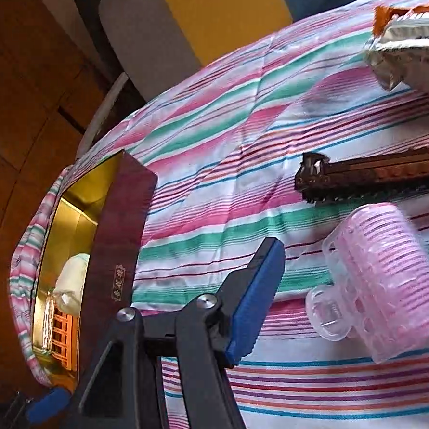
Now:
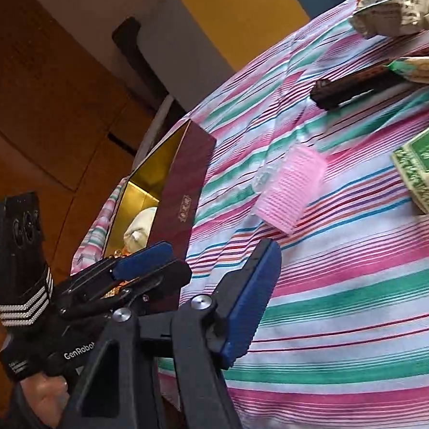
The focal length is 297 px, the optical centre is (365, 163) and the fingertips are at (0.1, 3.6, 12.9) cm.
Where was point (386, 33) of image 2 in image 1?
[419, 87]
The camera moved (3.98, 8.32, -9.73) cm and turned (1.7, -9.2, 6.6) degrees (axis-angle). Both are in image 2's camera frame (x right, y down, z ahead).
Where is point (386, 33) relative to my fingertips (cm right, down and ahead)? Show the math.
Same point in image 1: (419, 87)
Lens distortion: large, but it has little effect on this depth
Without the rotation = (419, 87) rotated by (-1.7, 9.2, -6.6) degrees = (460, 85)
Shift in x = 460 − 386 = 74 px
Pixels from centre = 460 − 365 = 95 px
Depth = (focal length × move right − pixels from centre × move ahead) / shift = (297 × 3.98 − 95 × (-9.73)) / 74 = (1182.06 − (-924.35)) / 74 = 2106.41 / 74 = 28.5 cm
Right of the camera ≈ 2.2 cm
Down from the camera ≈ -13.3 cm
From the fingertips = (right, down, depth) − fingertips = (2.2, -13.3, 28.5) − (0.1, 3.6, 12.9) = (2.1, -16.9, 15.6) cm
Between the fingers? no
